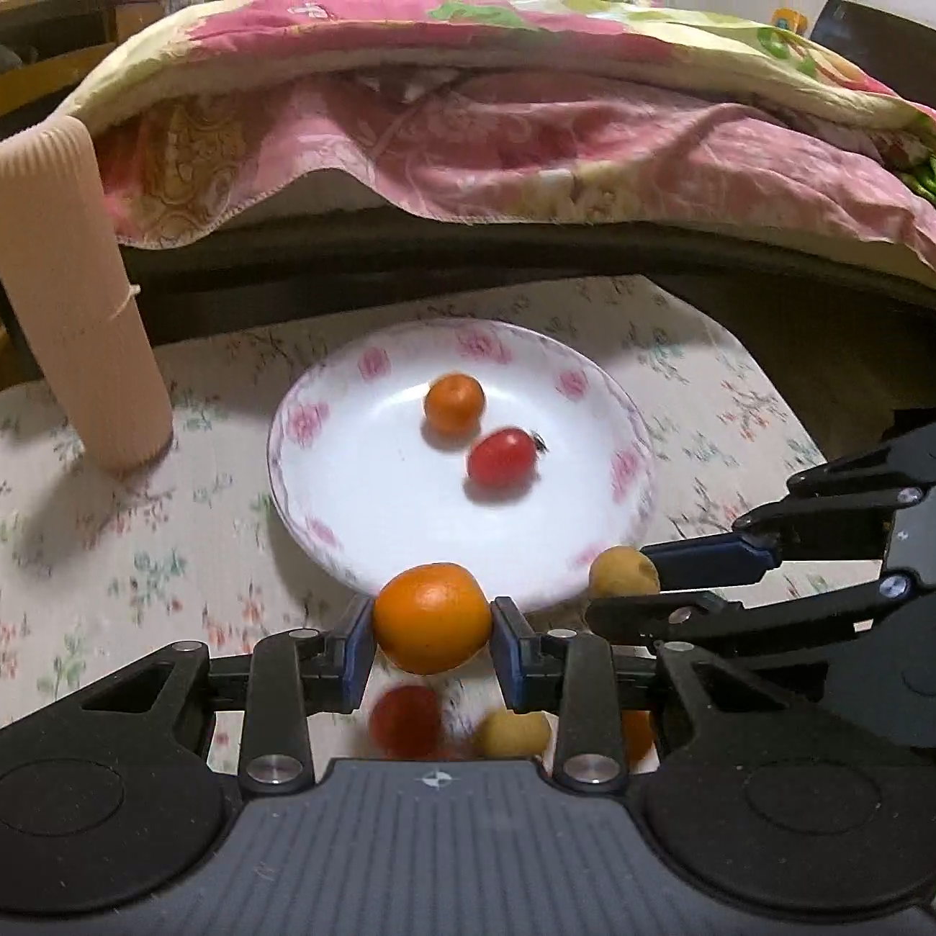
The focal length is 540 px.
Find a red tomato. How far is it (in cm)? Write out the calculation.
Pixel: (501, 456)
Edge pixels: (466, 459), (537, 459)
Apparent size = 537 - 466 = 71 px
Real size ~ 3.4 cm
Depth = focal length * real size / apparent size = 540 * 3.4 / 71 = 25.9 cm
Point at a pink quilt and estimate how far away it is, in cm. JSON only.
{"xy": [510, 145], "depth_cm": 26.4}
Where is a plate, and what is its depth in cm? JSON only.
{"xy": [323, 533], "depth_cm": 22.5}
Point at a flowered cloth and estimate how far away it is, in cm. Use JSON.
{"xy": [78, 577], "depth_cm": 22.5}
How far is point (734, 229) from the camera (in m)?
0.324
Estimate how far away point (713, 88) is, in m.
0.291
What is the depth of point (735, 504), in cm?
26.6
